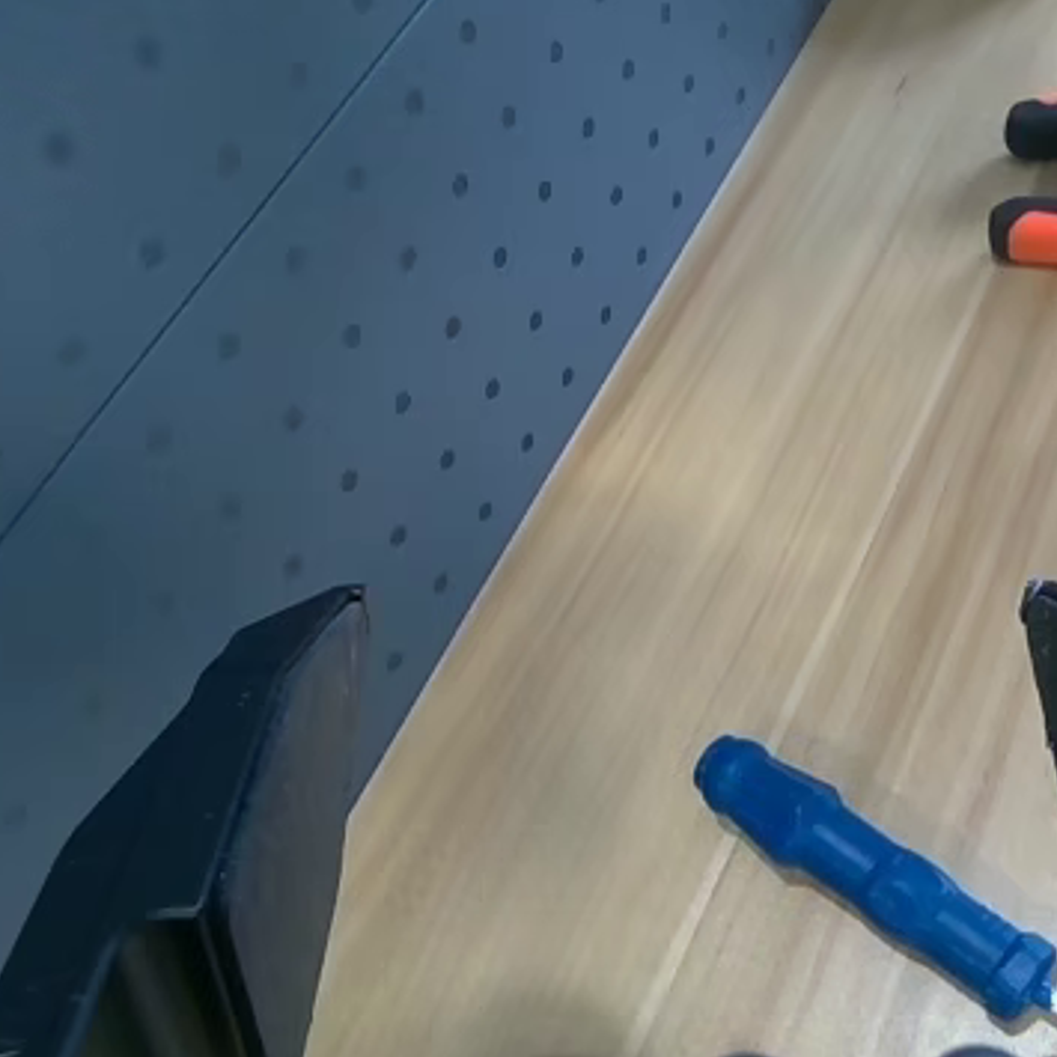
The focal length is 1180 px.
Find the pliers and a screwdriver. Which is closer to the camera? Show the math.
Pliers: pixel (1037, 230), depth ≈ 33.0 cm
Screwdriver: pixel (799, 823), depth ≈ 25.1 cm
Comparison: 25.1 < 33.0
Closer: screwdriver
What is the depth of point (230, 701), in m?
0.097
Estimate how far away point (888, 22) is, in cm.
41.5
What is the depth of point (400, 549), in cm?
28.9
